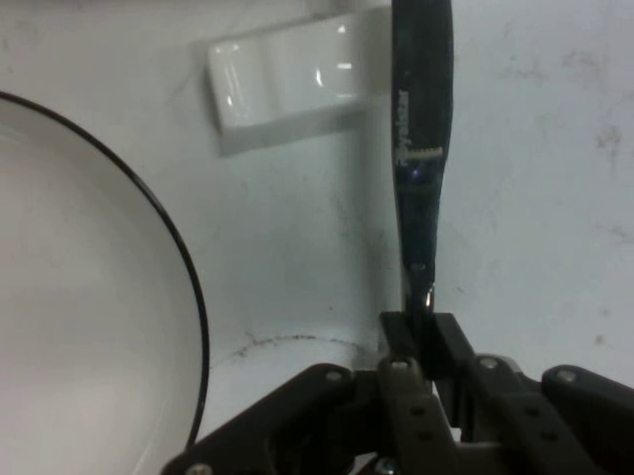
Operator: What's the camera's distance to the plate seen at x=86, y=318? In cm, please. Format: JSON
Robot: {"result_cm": 22}
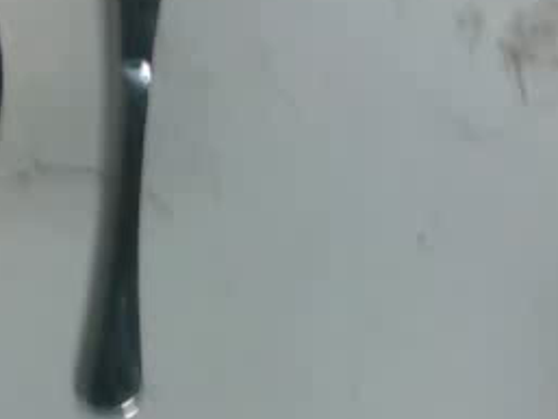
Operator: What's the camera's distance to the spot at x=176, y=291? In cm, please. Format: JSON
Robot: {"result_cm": 44}
